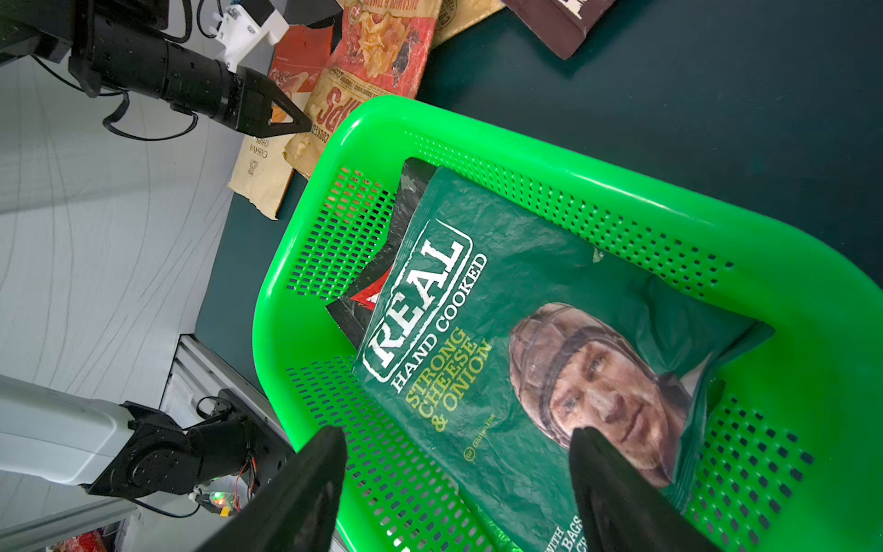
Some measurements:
**Question:** Could you estimate how far the dark green REAL bag at (x=477, y=335) is from the fingertips of the gripper? Give it in cm. Round it.
**Answer:** The dark green REAL bag at (x=477, y=335) sits 14 centimeters from the gripper's fingertips.

